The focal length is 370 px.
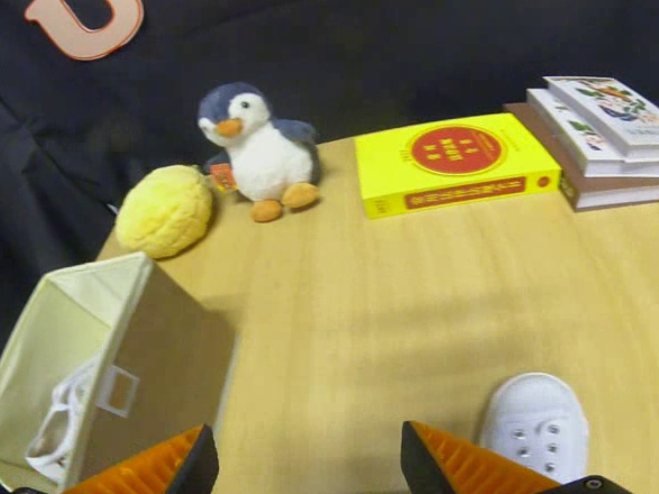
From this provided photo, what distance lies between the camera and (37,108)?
28.43 inches

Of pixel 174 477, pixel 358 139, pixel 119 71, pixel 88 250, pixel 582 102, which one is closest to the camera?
pixel 174 477

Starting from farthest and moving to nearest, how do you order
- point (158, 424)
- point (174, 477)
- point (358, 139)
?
1. point (358, 139)
2. point (158, 424)
3. point (174, 477)

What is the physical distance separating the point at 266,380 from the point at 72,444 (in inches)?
8.33

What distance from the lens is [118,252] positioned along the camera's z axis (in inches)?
24.91

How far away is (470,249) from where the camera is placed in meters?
0.39

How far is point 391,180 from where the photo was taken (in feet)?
1.50

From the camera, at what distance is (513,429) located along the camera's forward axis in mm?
206

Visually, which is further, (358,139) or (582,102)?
(358,139)

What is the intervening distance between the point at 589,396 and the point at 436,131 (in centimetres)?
44.5

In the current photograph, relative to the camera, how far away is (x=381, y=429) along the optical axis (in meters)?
0.28

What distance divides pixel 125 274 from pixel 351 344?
0.765 feet

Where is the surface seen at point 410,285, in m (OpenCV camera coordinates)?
(0.086, 0.046, 0.381)

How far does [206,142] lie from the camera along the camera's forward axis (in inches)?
32.12

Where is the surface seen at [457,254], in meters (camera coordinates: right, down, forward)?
(0.141, 0.007, 0.391)

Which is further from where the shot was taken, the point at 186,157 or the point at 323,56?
the point at 186,157

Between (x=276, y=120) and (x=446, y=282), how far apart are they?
13.12 inches

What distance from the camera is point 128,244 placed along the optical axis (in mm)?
510

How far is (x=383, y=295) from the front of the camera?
381mm

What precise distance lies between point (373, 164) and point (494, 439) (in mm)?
406

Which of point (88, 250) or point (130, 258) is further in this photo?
point (88, 250)

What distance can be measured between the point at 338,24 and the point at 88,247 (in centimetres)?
96.5

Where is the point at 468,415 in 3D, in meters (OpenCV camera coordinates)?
(0.121, 0.160, 0.266)
